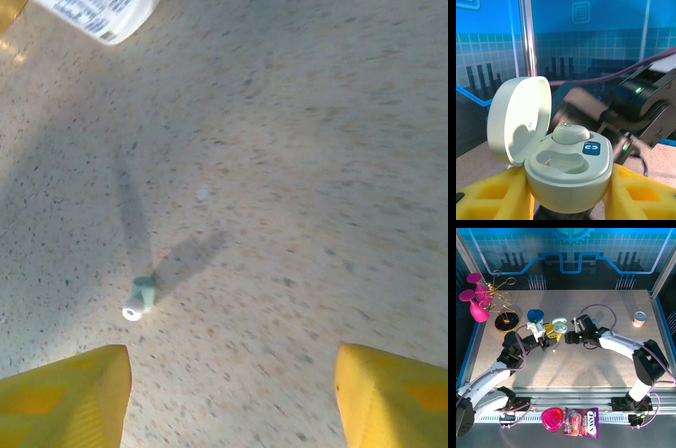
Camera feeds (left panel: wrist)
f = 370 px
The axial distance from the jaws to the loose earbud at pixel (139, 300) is 100 millimeters.
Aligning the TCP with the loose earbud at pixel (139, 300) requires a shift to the left.
